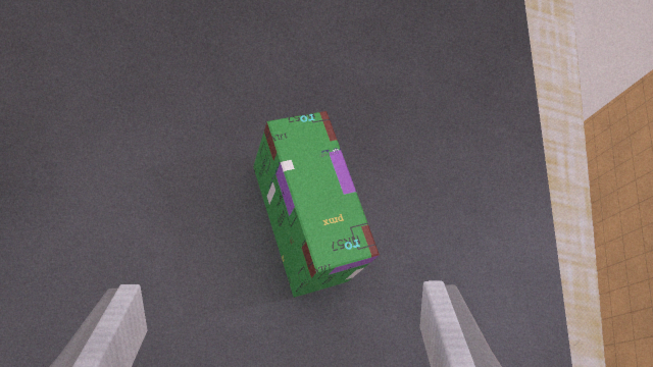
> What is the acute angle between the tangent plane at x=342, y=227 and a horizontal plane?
0 degrees
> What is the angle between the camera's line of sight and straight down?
27 degrees
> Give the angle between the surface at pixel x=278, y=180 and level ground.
90 degrees
